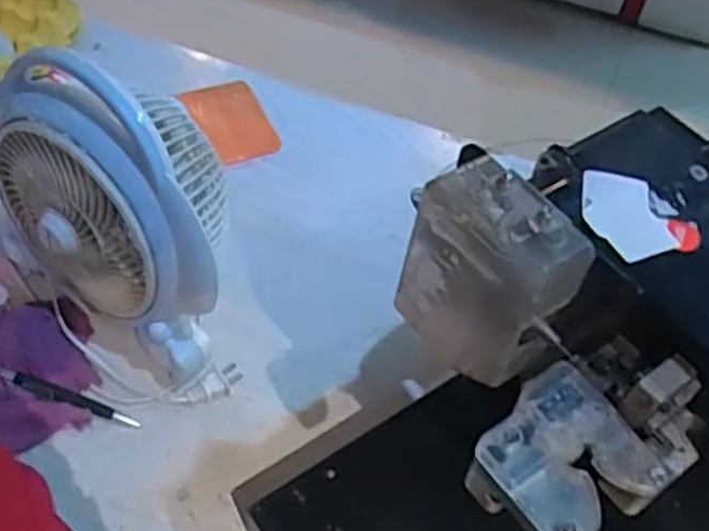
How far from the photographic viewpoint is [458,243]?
339mm

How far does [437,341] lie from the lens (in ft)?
1.277

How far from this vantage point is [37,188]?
63.6cm

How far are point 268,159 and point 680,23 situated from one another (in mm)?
1516

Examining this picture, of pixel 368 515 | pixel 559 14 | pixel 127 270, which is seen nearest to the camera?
pixel 368 515

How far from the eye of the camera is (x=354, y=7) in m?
2.306

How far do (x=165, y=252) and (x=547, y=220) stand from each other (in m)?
0.359

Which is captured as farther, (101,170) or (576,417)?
(101,170)

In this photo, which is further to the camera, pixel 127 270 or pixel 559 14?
pixel 559 14

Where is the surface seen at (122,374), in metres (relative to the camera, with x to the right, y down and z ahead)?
(-0.208, 0.098, 0.708)

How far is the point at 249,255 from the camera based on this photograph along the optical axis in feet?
2.627

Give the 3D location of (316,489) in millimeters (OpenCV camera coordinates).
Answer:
(-29, 169, 597)

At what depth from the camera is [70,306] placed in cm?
72.6

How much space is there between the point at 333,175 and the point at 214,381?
27.8 centimetres

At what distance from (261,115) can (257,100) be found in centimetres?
2.4

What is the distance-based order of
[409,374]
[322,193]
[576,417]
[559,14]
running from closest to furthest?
[576,417]
[409,374]
[322,193]
[559,14]

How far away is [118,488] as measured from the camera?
0.648 m

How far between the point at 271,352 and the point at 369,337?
3.69 inches

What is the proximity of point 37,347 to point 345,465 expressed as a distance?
0.301m

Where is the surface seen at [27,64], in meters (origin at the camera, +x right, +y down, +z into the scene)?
(-0.246, -0.151, 0.595)

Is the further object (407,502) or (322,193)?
(322,193)

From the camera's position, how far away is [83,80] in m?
0.584

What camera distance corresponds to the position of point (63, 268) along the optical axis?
67.0 cm
